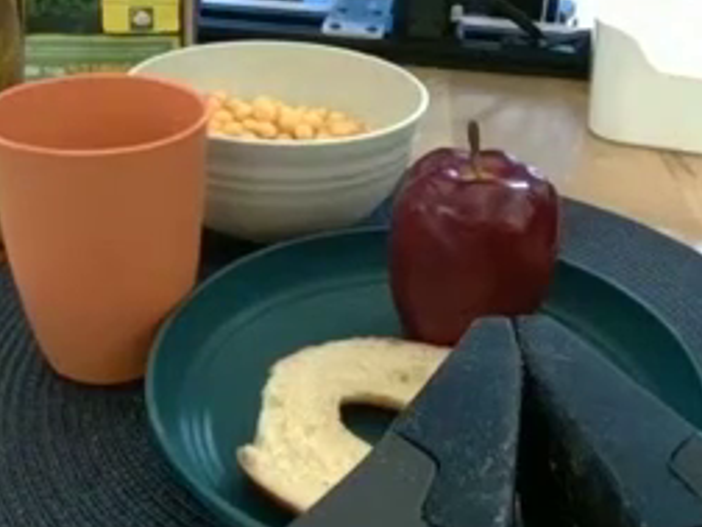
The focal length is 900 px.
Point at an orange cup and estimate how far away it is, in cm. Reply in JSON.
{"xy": [84, 241], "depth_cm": 30.4}
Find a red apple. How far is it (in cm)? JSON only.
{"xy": [474, 210], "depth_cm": 32.8}
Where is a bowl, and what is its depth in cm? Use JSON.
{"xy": [288, 188], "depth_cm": 40.2}
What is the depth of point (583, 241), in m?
0.48
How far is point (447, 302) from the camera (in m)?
0.34
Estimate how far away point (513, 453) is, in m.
0.07
